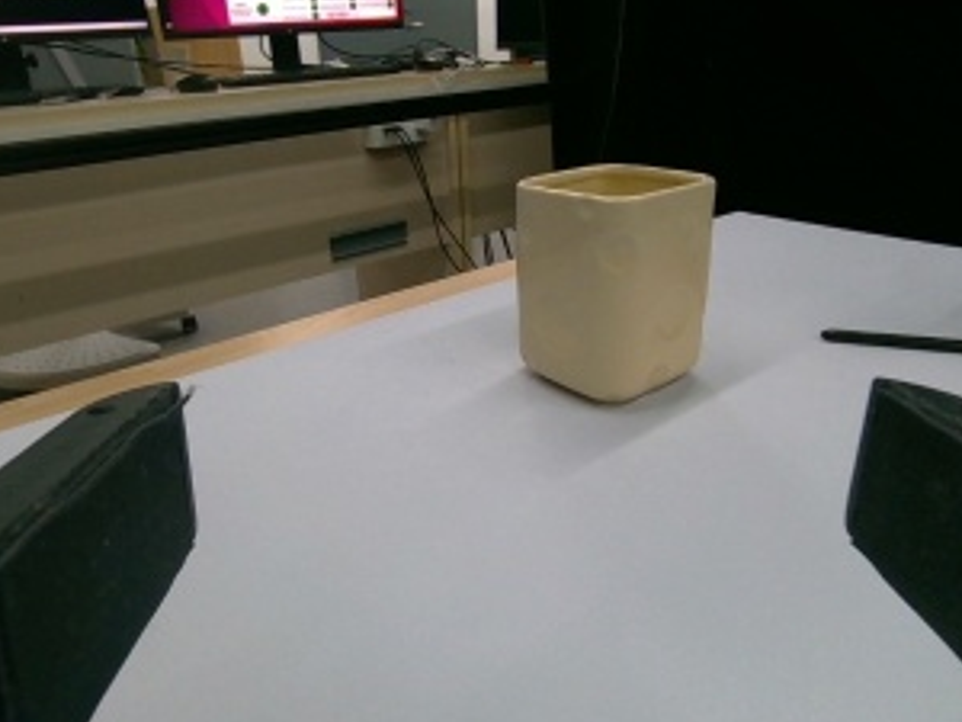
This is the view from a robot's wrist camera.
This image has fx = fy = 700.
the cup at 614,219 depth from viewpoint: 32 centimetres
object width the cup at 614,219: 10 centimetres
